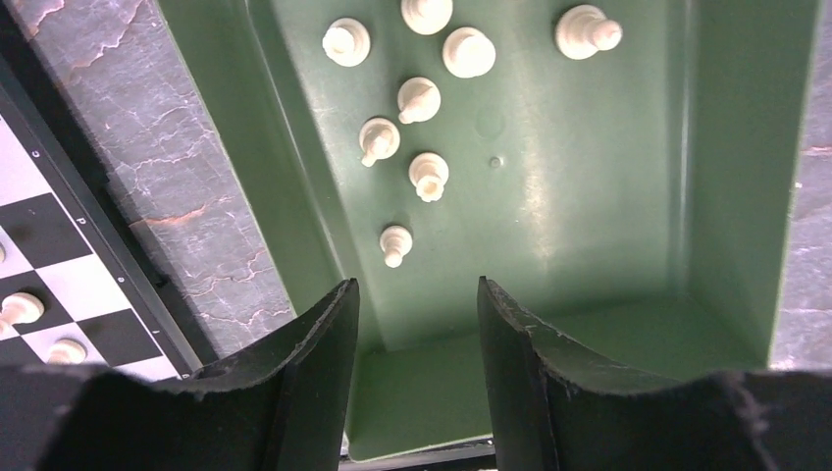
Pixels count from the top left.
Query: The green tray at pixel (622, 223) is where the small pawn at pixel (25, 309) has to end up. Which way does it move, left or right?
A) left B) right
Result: B) right
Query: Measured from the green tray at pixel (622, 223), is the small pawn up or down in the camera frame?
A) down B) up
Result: A) down
